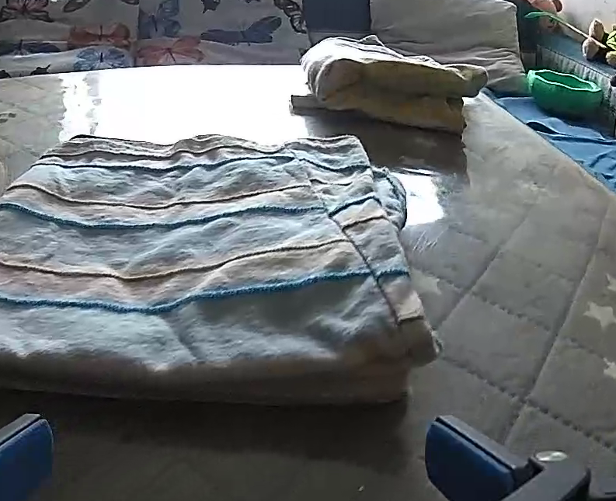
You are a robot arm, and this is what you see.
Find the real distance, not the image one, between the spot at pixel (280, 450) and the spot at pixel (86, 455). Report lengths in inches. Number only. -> 2.7
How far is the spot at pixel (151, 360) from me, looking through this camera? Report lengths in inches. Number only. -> 7.7
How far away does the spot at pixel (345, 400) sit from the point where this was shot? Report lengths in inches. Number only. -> 8.1
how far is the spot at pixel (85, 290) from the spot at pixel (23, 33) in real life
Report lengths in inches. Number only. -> 74.0
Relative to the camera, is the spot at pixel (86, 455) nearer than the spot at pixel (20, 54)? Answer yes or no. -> yes
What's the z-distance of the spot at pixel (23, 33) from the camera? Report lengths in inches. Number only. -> 67.3
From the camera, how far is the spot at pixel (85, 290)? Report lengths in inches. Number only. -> 9.1
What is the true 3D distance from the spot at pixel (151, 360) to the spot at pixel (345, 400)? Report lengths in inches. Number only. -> 2.8
